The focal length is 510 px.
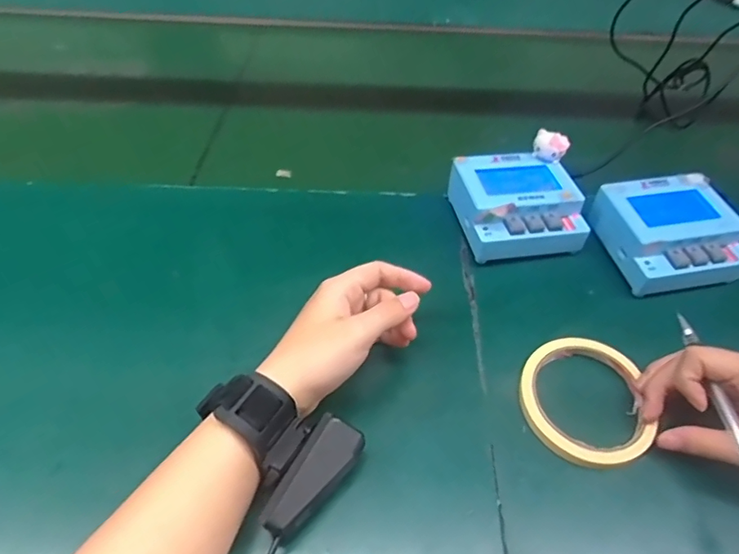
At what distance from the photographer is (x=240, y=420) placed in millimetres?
283

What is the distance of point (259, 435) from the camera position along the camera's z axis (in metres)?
0.284

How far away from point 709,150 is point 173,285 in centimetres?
70.2

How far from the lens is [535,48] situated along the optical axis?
0.936 m

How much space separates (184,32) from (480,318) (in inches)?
39.57

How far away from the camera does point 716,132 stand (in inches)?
23.64

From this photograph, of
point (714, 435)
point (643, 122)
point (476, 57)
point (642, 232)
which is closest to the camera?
point (714, 435)

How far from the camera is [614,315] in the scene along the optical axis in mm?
415

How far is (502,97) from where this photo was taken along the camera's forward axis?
2.094 feet

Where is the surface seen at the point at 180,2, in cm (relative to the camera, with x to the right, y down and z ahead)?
(-45.1, -66.0, 125.5)

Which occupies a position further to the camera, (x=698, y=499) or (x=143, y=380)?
(x=143, y=380)

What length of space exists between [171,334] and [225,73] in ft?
2.145

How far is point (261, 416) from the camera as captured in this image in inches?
11.35

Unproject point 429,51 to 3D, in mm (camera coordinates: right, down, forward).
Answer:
(140, -521, 1165)

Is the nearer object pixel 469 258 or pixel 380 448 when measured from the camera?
pixel 380 448

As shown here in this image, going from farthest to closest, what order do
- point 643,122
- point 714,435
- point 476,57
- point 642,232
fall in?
point 476,57
point 643,122
point 642,232
point 714,435

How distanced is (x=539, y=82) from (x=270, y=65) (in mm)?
583

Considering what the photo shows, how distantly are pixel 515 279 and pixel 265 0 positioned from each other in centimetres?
102.2

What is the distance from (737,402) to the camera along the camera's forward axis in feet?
0.993

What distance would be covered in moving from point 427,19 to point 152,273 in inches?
37.89

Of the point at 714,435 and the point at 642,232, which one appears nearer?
the point at 714,435

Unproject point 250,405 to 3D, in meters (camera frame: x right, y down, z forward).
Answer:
(-0.065, 0.072, 0.288)

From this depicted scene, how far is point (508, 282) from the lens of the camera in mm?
426
